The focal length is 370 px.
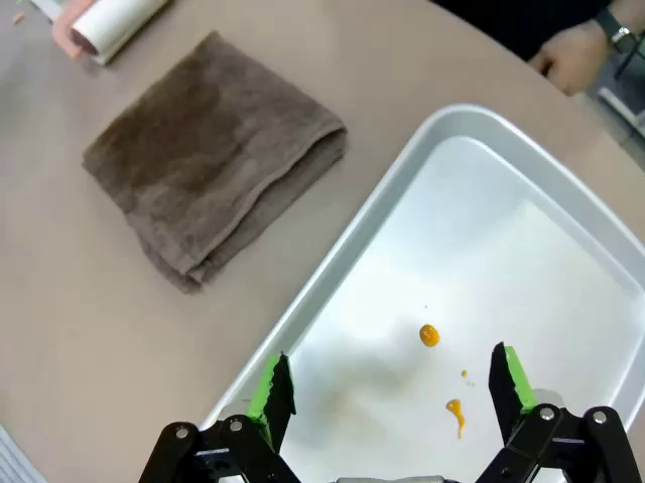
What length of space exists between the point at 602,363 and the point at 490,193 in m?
0.175

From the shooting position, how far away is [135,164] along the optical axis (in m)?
0.253

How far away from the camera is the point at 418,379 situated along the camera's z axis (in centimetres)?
23.5

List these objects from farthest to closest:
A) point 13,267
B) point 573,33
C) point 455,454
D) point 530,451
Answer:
1. point 573,33
2. point 13,267
3. point 455,454
4. point 530,451

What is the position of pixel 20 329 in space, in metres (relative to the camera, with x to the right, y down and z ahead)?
(-0.264, 0.068, 0.247)

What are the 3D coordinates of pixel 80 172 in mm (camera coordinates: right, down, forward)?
(-205, -70, 268)

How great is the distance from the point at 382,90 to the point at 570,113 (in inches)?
7.22

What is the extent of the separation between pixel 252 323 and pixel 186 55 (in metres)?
0.227

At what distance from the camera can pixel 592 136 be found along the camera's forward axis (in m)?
0.262

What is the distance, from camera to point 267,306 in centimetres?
24.6

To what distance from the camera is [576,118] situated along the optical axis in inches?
10.45

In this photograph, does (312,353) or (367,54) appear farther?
(367,54)

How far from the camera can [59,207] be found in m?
0.263

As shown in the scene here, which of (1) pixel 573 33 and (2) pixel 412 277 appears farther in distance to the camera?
(1) pixel 573 33

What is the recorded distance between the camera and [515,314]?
24.0 centimetres

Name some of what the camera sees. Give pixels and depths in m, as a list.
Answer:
- cloth [213, 151]: 0.254 m
- silver tray [564, 231]: 0.248 m

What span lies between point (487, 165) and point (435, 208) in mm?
59

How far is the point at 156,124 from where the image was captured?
260mm
